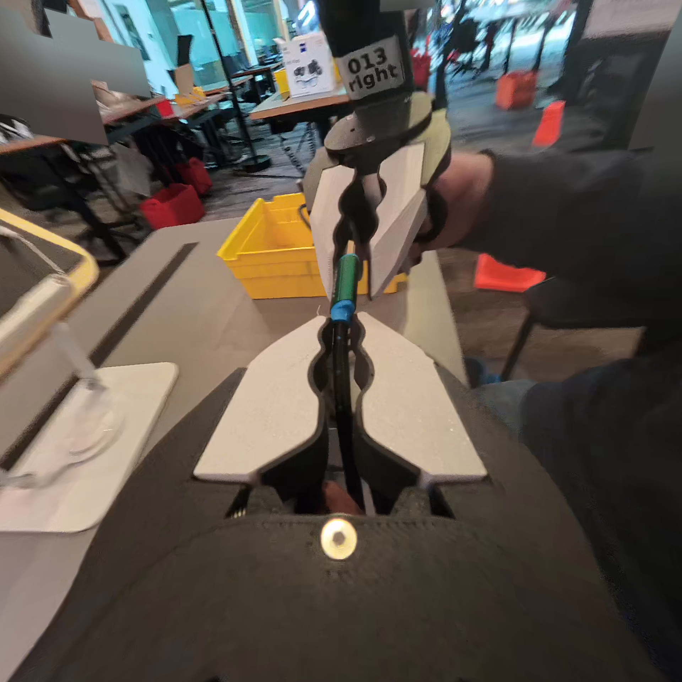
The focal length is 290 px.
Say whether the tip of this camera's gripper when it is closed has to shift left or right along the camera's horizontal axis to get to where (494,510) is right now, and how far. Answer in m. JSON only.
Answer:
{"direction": "right", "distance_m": 0.030}

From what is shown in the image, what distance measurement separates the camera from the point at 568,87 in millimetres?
3095

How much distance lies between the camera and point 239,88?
4263mm

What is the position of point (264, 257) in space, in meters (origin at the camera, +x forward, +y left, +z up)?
(0.442, 0.118, 0.129)

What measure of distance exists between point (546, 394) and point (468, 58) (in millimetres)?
6601

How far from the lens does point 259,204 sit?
0.581 metres

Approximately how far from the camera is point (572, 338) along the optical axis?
1158 millimetres

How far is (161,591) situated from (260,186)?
361.1 centimetres

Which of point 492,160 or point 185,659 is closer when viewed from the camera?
point 185,659

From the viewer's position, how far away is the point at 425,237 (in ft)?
0.685

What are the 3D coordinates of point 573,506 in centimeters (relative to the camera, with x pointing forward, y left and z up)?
(25.3, -20.5, -14.6)

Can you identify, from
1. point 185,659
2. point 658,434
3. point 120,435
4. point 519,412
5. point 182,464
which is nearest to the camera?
point 185,659

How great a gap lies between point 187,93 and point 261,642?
4.184 m

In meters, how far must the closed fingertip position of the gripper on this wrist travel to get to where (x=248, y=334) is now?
0.362

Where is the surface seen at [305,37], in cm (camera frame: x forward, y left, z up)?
(143.1, 17.7, 151.6)

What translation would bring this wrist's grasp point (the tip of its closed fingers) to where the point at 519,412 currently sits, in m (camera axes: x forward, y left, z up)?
(0.205, -0.216, -0.097)

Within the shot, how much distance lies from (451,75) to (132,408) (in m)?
6.837

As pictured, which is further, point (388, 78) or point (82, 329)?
point (82, 329)

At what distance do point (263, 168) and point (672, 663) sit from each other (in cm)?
420.1

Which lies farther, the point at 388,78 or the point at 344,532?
the point at 388,78

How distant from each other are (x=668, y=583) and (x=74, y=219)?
4986 millimetres

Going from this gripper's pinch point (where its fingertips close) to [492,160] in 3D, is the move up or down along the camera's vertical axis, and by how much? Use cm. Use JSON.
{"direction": "up", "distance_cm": 14.9}

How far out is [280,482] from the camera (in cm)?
6.7

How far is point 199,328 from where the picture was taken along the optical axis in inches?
19.87

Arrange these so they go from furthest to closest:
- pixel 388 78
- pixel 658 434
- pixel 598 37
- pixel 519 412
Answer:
pixel 598 37 > pixel 519 412 > pixel 658 434 > pixel 388 78

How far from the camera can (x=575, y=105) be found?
3.019 m

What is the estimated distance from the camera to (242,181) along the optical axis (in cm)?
333.7
